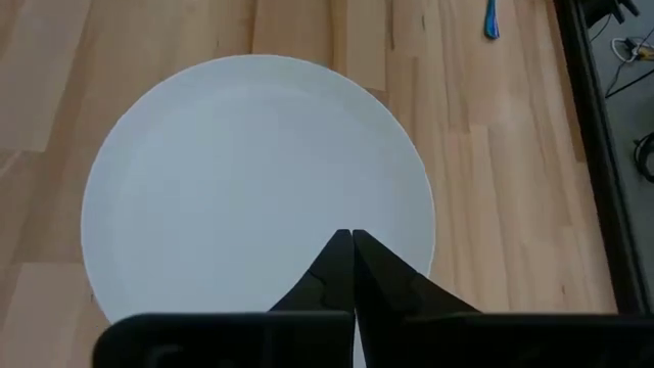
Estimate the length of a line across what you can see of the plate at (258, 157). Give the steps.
Physical span ≈ 25.9 cm
Opposite edges: (81, 216), (415, 150)
Span in the image = sqrt((415 - 81)^2 + (216 - 150)^2) = 340 px
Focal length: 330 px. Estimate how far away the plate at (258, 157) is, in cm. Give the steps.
Depth = focal length * physical span / span in the image = 330 * 25.9 / 340 = 25.1 cm
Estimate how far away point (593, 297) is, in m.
0.332
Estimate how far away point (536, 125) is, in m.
0.378
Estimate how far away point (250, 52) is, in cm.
31.0
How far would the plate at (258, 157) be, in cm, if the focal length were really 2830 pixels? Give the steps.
Depth = focal length * physical span / span in the image = 2830 * 25.9 / 340 = 215.6 cm
